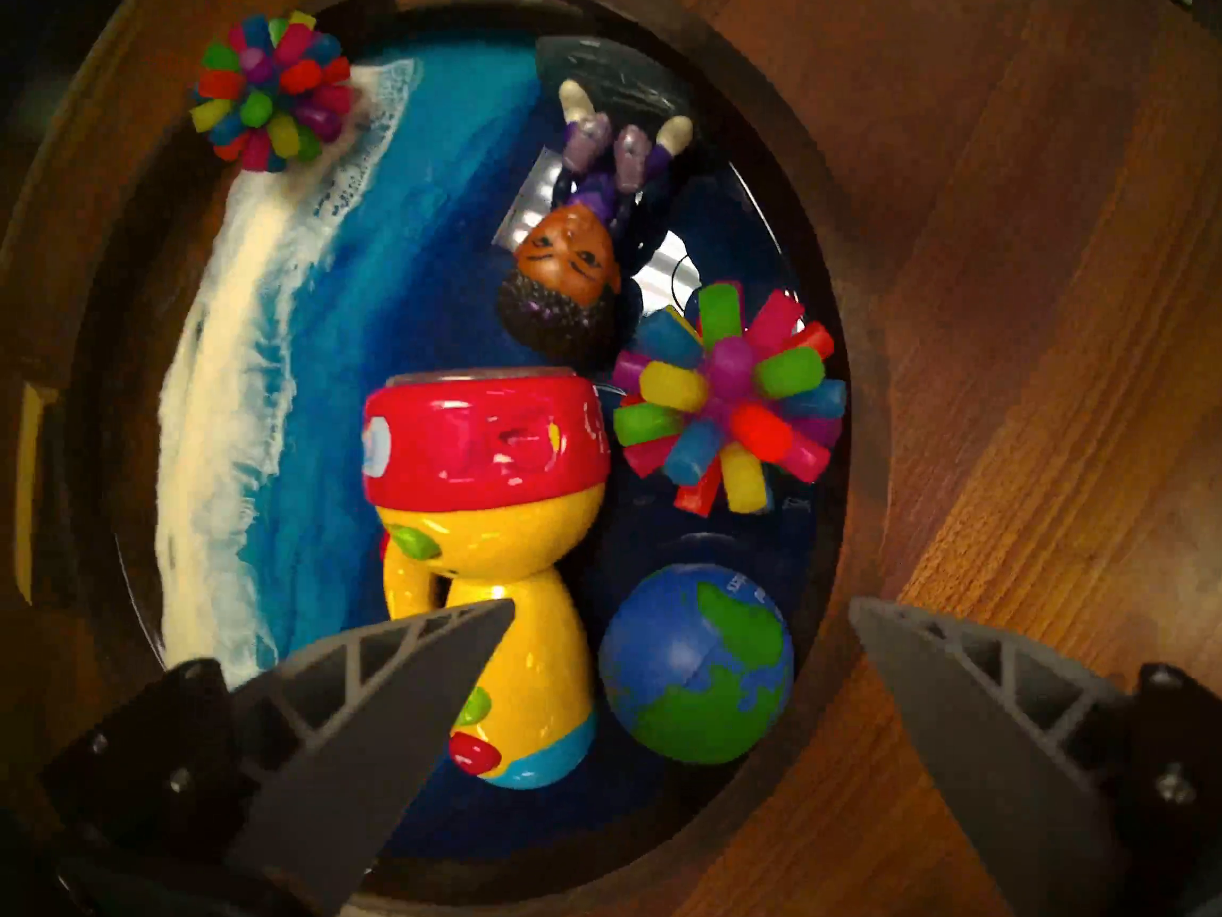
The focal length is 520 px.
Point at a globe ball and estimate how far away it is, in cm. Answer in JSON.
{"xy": [696, 663], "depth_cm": 14.3}
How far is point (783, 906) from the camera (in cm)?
22.1
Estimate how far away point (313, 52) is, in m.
0.168
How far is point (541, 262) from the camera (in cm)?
15.9
